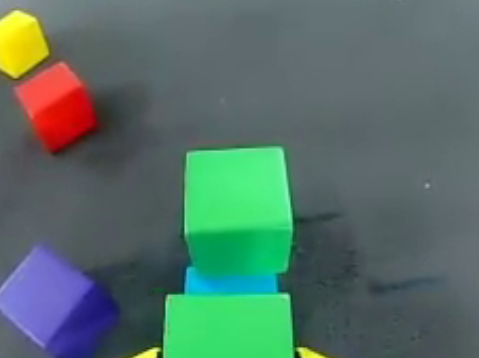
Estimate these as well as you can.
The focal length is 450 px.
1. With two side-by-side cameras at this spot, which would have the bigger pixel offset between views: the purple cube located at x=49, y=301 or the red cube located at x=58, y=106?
the purple cube
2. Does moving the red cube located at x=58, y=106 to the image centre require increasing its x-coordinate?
yes
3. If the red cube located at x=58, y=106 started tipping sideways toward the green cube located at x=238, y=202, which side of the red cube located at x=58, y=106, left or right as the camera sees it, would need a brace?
right
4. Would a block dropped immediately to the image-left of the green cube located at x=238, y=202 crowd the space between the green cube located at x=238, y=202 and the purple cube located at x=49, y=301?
yes
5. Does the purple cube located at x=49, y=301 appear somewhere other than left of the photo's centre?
no
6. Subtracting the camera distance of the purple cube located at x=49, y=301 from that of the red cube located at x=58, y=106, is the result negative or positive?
positive
